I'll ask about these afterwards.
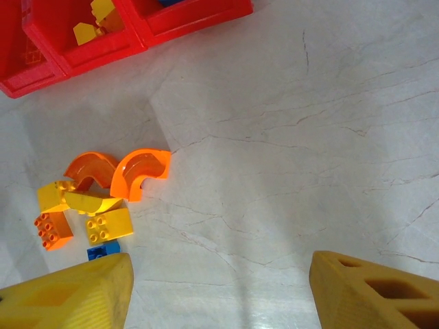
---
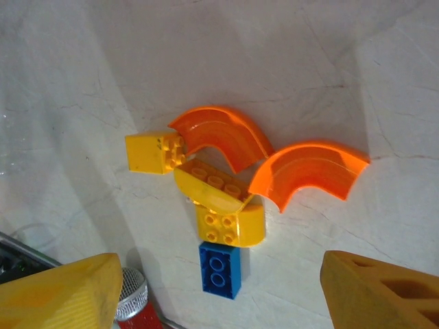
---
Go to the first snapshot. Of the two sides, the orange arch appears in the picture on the left.
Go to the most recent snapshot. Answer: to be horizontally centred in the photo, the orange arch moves left.
